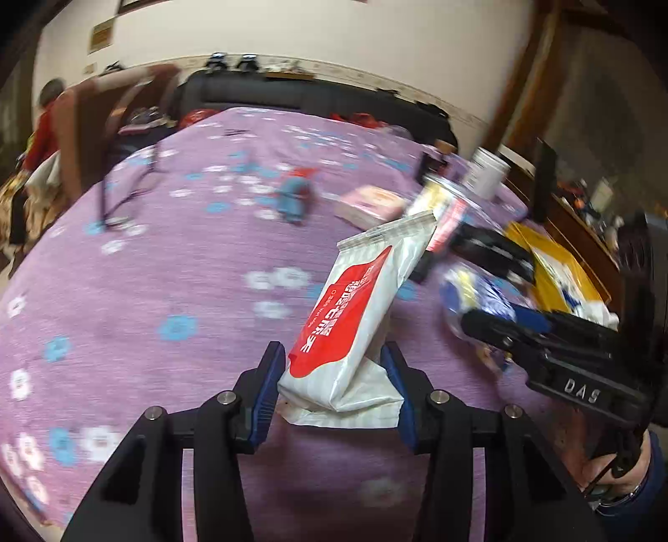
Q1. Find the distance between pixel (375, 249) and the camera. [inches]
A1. 5.3 in.

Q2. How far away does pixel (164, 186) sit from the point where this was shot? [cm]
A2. 24.0 cm.

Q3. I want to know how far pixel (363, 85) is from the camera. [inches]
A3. 53.2 in.

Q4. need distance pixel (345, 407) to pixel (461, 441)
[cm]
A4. 4.2 cm.

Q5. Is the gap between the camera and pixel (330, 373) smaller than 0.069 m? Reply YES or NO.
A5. NO.

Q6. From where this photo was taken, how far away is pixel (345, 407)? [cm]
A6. 8.2 cm.

